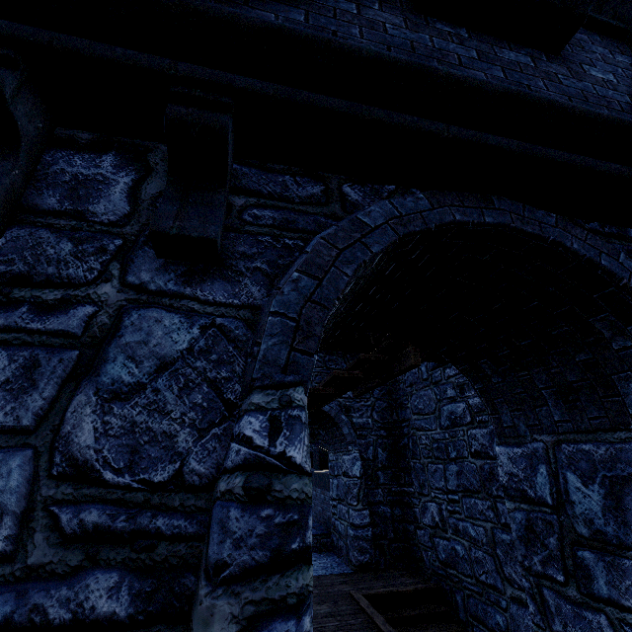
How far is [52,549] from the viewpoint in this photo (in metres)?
1.11

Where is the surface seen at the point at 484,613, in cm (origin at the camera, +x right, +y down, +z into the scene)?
(313, 553, 587)

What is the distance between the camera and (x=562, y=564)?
3.01m

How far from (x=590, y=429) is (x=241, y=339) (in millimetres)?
3269

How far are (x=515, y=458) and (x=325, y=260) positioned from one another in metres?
3.48

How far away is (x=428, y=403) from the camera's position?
8.20m

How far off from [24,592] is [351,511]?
346 inches

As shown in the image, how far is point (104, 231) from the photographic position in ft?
5.39

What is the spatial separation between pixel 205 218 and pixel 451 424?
732 cm

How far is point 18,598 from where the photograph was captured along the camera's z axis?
1.04m

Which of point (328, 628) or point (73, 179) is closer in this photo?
point (73, 179)

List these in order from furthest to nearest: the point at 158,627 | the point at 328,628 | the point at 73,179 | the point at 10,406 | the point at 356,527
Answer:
the point at 356,527, the point at 328,628, the point at 73,179, the point at 10,406, the point at 158,627

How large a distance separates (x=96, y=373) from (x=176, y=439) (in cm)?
45

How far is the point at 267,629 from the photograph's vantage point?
999mm

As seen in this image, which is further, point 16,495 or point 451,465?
point 451,465

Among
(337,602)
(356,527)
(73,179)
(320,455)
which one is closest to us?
(73,179)

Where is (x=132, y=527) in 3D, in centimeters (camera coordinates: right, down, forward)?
(-69, 79, 118)

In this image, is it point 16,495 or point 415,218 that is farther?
point 415,218

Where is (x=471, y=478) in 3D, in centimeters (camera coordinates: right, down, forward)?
(319, 333, 647)

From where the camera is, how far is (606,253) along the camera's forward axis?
2393 mm

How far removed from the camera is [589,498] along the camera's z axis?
2.83 meters

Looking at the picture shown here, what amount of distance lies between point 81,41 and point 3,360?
1.57 m

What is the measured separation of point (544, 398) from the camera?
129 inches
